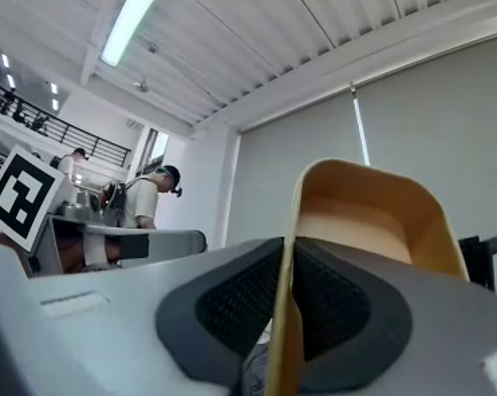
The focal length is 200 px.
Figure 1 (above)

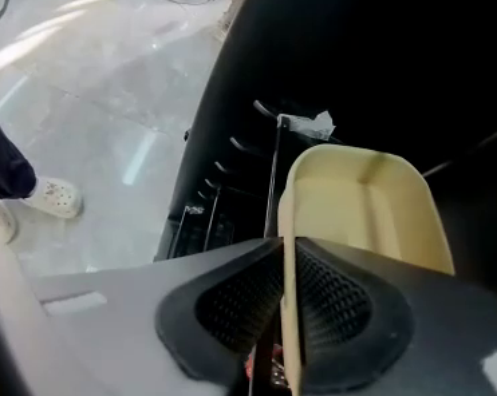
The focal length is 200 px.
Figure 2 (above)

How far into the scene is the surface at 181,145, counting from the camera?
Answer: 81 cm
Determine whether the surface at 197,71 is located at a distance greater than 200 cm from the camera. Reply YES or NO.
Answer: NO
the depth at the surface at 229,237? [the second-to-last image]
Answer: 255 cm
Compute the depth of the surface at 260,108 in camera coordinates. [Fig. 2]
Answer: 17 cm
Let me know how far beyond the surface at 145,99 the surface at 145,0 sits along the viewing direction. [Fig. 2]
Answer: 13 cm
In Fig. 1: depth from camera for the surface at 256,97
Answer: 228 cm
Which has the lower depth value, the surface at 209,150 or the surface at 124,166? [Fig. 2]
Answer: the surface at 209,150
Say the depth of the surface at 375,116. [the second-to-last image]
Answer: 143 cm
